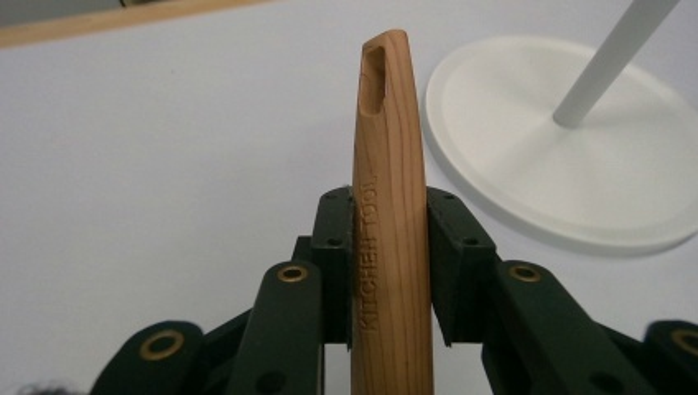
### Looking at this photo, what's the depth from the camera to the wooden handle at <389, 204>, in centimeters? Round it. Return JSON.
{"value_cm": 9}

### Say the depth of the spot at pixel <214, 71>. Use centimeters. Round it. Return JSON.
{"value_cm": 29}

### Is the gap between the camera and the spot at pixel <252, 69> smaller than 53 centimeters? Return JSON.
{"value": true}

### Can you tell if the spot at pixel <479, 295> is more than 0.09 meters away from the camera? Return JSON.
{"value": false}

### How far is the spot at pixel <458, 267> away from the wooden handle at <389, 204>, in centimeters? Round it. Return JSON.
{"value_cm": 2}

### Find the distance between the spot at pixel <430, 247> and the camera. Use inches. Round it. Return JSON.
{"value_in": 4}

